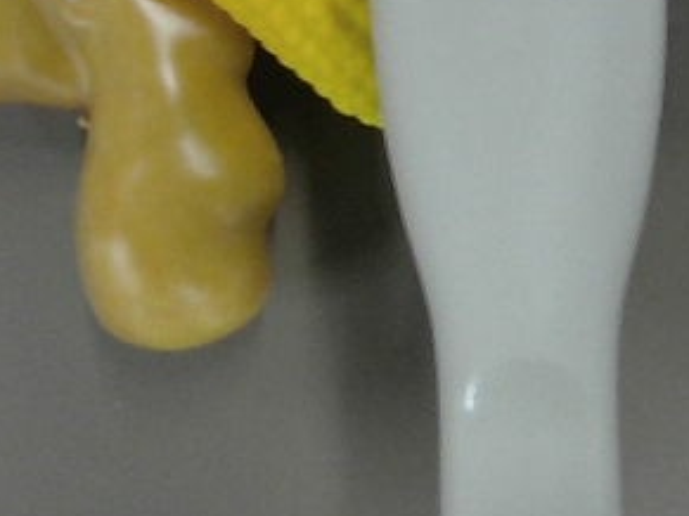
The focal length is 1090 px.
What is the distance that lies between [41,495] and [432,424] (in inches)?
3.45

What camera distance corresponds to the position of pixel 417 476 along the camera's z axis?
0.228 meters

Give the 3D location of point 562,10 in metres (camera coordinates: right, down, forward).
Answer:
(0.024, -0.027, 0.116)

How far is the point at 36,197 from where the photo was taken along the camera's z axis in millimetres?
230

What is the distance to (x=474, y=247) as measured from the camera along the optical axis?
0.122 m

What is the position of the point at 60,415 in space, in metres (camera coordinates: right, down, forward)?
(-0.060, 0.033, 0.240)

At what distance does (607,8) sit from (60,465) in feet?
0.559

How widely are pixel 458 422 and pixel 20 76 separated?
4.58 inches

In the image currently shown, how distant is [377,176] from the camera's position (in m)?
0.215

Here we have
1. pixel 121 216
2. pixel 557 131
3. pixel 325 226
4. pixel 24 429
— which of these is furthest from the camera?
pixel 24 429

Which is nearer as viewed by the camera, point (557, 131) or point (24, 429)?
point (557, 131)

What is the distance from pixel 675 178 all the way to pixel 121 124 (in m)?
0.102

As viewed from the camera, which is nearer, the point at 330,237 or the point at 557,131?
the point at 557,131

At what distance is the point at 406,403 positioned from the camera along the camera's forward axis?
0.225 meters

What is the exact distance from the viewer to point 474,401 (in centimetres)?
12.3

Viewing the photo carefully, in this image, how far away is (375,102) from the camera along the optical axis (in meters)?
0.157

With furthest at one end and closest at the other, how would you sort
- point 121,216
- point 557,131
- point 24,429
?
point 24,429 → point 121,216 → point 557,131

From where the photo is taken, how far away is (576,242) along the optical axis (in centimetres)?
12.0

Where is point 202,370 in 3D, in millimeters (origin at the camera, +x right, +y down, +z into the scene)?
(-29, 23, 232)

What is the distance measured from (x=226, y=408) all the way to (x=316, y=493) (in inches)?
1.03

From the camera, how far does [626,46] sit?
0.389 feet

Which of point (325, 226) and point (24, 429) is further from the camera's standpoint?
point (24, 429)

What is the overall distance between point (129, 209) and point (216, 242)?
0.053 ft
